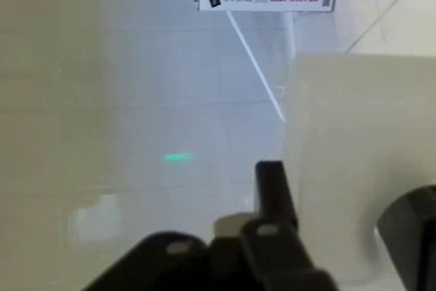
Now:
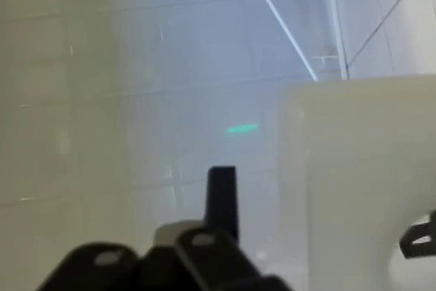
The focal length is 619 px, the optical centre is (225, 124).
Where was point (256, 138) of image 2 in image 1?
[220, 154]
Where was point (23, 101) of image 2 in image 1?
[11, 105]
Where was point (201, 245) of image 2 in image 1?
on the gripper
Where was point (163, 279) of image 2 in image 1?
on the gripper
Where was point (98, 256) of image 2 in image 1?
on the gripper
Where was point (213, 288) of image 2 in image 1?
on the gripper
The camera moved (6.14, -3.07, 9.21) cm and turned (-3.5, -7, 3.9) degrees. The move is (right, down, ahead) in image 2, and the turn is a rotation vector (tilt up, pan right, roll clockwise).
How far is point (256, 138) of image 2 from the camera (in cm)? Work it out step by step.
In image 1: (220, 154)
Lens distortion: small
Without the rotation = (220, 154) rotated by (3.5, 7, -3.9) degrees = (297, 114)
Shift in x = 297 − 256 = 41 px
Pixels from centre = 297 − 225 = 72 px
Depth = (focal length × move right − pixels from centre × move ahead) / shift = (619 × 6.14 − 72 × 9.21) / 41 = (3800.66 − 663.12) / 41 = 3137.54 / 41 = 76.5 cm
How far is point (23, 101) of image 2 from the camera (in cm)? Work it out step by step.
In image 1: (11, 105)
Lens distortion: small
Without the rotation = (11, 105) rotated by (3.5, 7, -3.9) degrees = (90, 80)
Shift in x = 90 − 23 = 67 px
Pixels from centre = 90 − 225 = -135 px
Depth = (focal length × move right − pixels from centre × move ahead) / shift = (619 × 6.14 − (-135) × 9.21) / 67 = (3800.66 − (-1243.35)) / 67 = 5044.01 / 67 = 75.3 cm
